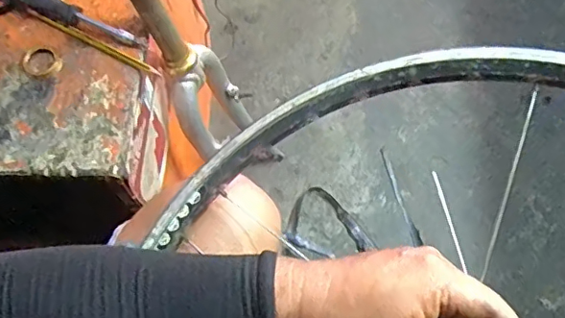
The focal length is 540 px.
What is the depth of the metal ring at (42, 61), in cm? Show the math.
Edge pixels: (21, 63), (62, 63)
Actual size ≈ 4.3 cm
Size in the image = 62 − 21 = 41 px
Depth = focal length × actual size ÷ size in the image = 540 × 4.3 ÷ 41 = 56.6 cm
